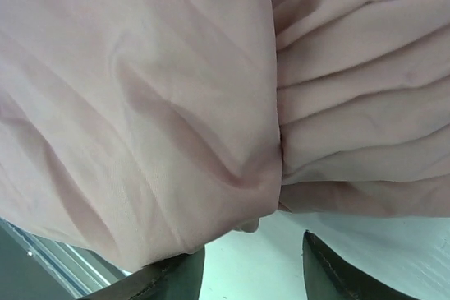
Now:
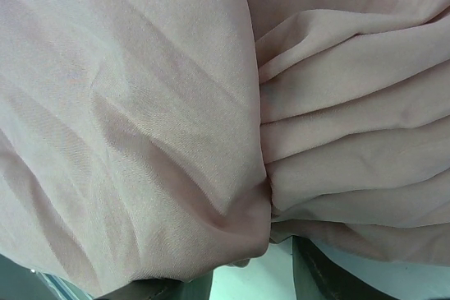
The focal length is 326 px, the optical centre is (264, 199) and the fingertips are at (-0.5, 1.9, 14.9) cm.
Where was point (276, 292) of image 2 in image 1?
[281, 258]
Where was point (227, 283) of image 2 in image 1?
[234, 250]
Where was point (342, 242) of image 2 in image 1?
[348, 200]
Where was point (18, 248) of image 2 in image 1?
[33, 211]
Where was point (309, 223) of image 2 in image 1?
[318, 184]
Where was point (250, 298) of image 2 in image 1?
[255, 265]
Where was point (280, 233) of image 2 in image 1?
[289, 197]
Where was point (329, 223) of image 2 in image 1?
[337, 182]
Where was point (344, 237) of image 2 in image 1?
[349, 196]
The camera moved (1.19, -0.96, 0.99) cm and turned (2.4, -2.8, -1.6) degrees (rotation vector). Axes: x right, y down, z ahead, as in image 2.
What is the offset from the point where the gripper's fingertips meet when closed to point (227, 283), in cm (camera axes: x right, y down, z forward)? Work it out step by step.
In image 1: (234, 250)
Lens distortion: small
Without the rotation = (234, 250) rotated by (-2.4, 2.8, 1.6) degrees = (248, 263)
Shift in x = 248 − 227 = 21 px
Pixels from centre = 248 − 264 = -16 px
Depth = (focal length × move right − pixels from centre × move ahead) ÷ shift = (326 × 1.19 − (-16) × 0.99) ÷ 21 = (387.94 − (-15.84)) ÷ 21 = 403.78 ÷ 21 = 19.2 cm
Right of the camera = (x − centre x) × depth ÷ focal length = (227 − 264) × 19.2 ÷ 326 = -2.2 cm
Down from the camera = (y − centre y) × depth ÷ focal length = (283 − 199) × 19.2 ÷ 326 = 4.9 cm
Offset = (right, down, depth) − fingertips = (-2.2, 4.9, 19.2) − (-0.5, 1.9, 14.9) = (-1.7, 3.0, 4.3) cm
If I closed now, would that point be between the fingertips? no
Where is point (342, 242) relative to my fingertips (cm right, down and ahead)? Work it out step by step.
In image 1: (348, 200)
Lens distortion: small
Without the rotation = (348, 200) rotated by (-2.4, 2.8, 1.6) degrees = (365, 216)
Shift in y = 216 − 242 = -26 px
Pixels from centre = 216 − 199 = 17 px
Depth = (focal length × move down − pixels from centre × move ahead) ÷ shift = (326 × (-0.96) − 17 × 0.99) ÷ (-26) = (-312.96 − 16.83) ÷ (-26) = -329.79 ÷ (-26) = 12.7 cm
Right of the camera = (x − centre x) × depth ÷ focal length = (342 − 264) × 12.7 ÷ 326 = 3.0 cm
Down from the camera = (y − centre y) × depth ÷ focal length = (242 − 199) × 12.7 ÷ 326 = 1.7 cm
Offset = (right, down, depth) − fingertips = (3.0, 1.7, 12.7) − (-0.5, 1.9, 14.9) = (3.5, -0.2, -2.2) cm
If I closed now, would that point be between the fingertips? no
